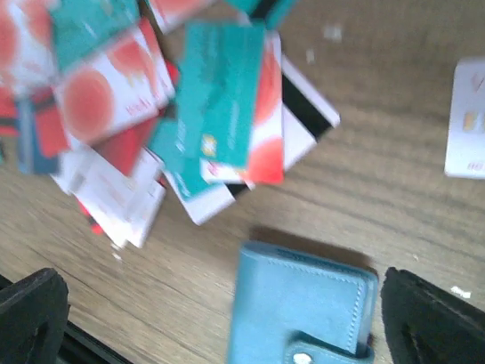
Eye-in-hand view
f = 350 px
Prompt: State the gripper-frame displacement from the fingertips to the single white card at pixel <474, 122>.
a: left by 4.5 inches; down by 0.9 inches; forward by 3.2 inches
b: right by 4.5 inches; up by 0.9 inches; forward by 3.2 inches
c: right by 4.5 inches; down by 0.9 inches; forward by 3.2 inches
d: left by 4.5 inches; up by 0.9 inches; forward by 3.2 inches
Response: b

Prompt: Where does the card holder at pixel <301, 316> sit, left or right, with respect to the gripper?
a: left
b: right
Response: b

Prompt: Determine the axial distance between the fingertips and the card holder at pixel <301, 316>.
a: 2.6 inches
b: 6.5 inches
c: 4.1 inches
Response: a

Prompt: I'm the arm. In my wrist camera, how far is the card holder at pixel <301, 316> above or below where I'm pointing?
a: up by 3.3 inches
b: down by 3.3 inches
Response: b

